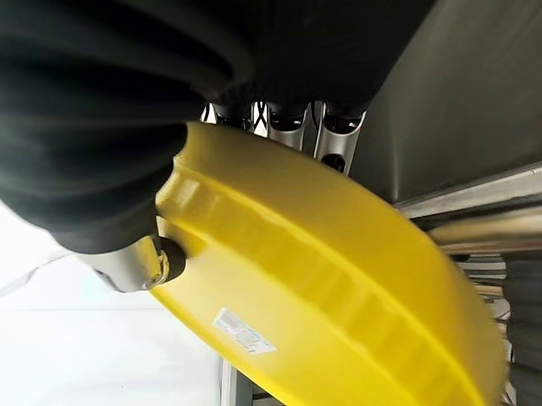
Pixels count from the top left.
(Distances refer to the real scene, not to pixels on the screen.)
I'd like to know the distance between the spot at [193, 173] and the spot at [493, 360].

0.127m

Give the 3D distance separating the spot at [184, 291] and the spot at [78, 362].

0.343m

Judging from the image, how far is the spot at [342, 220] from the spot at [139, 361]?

0.422m

